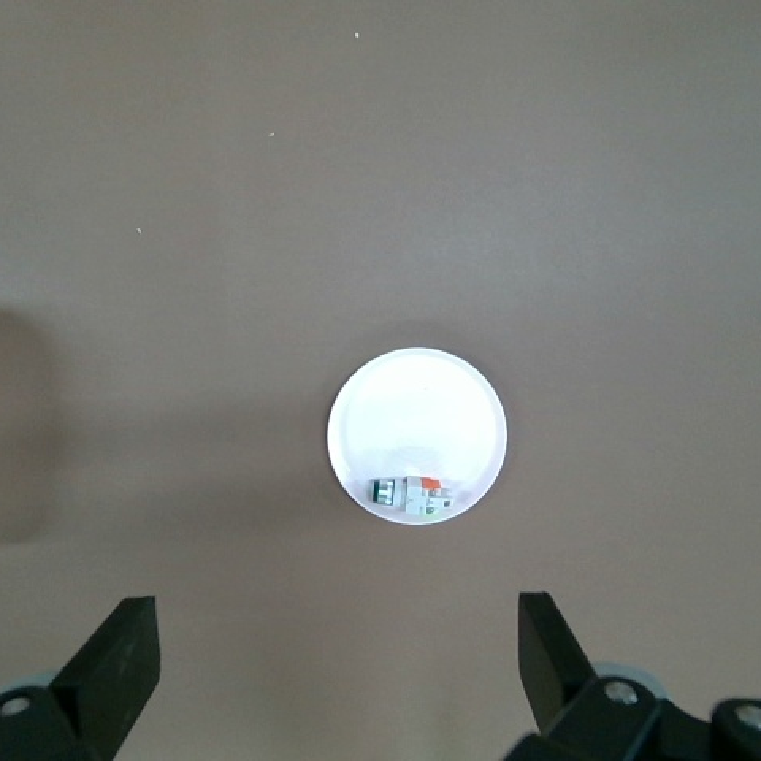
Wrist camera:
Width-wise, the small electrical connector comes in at 3.8 centimetres.
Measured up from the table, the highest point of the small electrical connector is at 3.6 centimetres.
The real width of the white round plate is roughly 18.4 centimetres.
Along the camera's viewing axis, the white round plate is 64.3 centimetres out.
